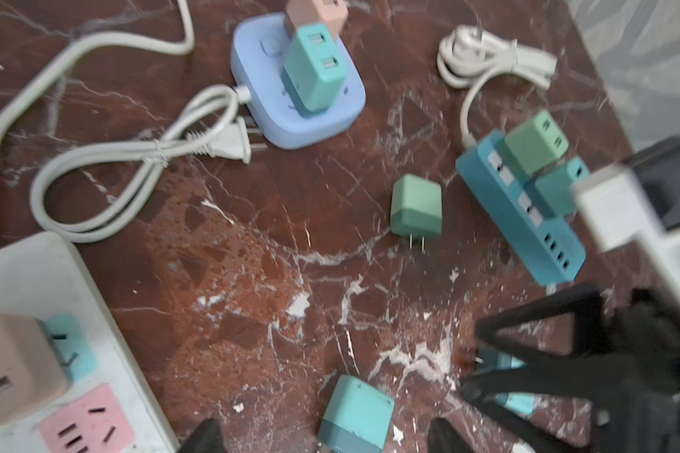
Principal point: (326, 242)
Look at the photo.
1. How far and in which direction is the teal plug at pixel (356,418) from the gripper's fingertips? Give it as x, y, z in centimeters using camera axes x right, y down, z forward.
(2.1, 6.2, 14.0)
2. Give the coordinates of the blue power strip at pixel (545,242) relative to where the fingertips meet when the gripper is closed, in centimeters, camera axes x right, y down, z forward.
(22.3, -5.3, 25.1)
